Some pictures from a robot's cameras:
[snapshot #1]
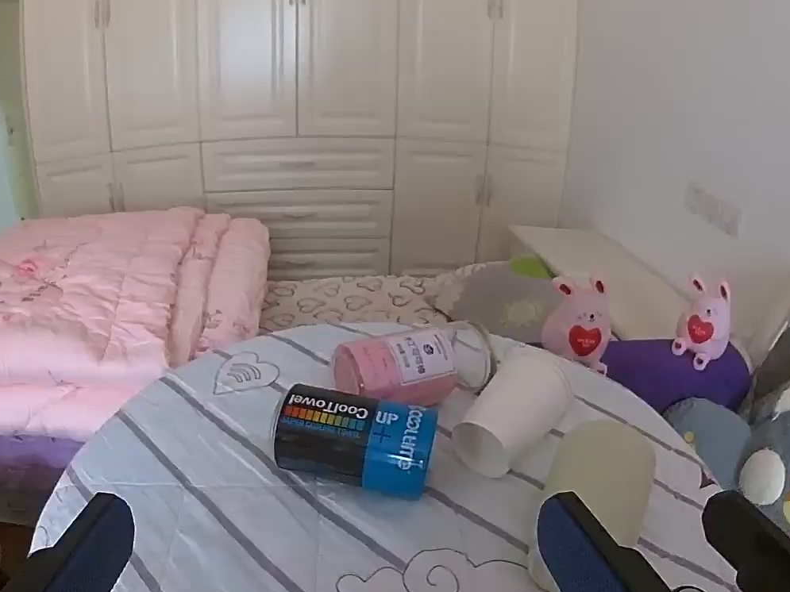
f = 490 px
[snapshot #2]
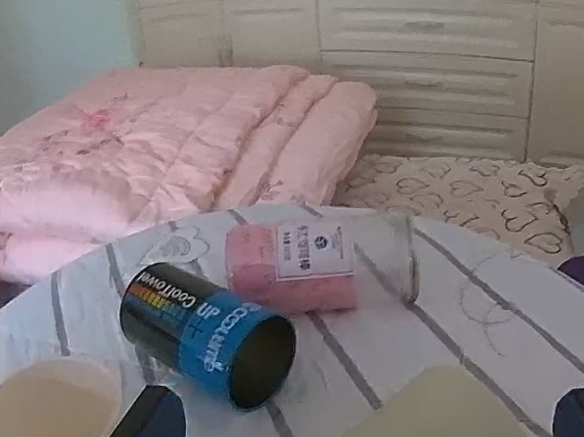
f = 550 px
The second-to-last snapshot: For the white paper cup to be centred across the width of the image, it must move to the left.
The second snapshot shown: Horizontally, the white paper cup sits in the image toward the left.
